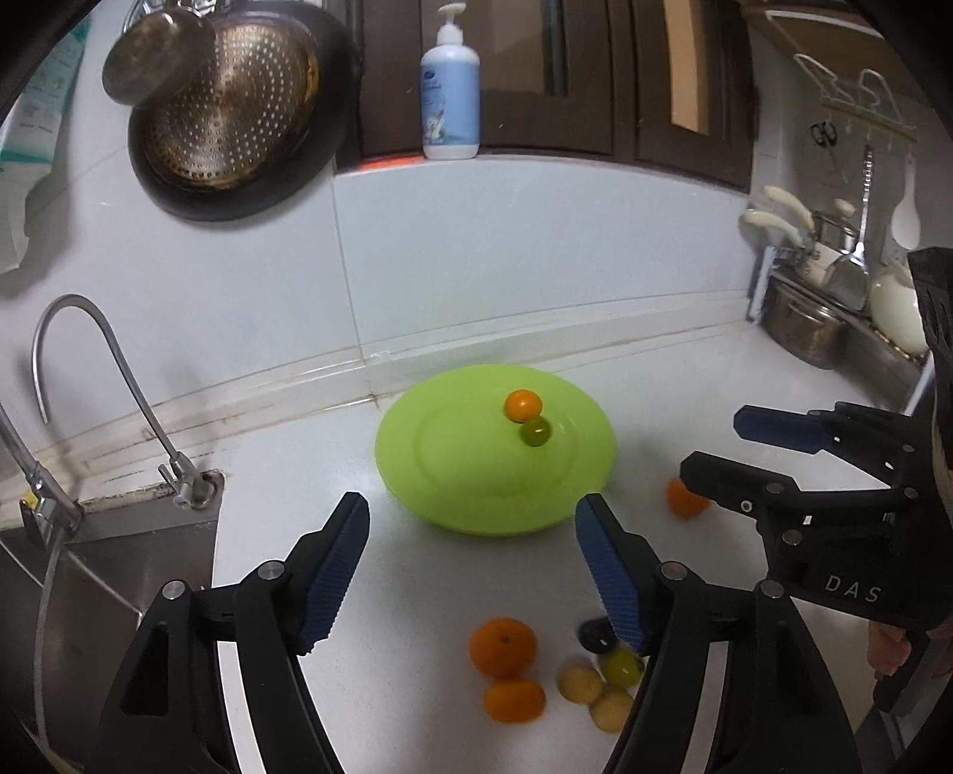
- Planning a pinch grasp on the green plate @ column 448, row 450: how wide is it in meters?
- approx. 0.212 m
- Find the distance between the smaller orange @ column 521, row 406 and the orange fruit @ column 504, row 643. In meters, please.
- approx. 0.210 m
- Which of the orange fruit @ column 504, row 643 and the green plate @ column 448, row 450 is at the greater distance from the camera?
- the green plate
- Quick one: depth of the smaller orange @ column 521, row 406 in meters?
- approx. 0.335 m
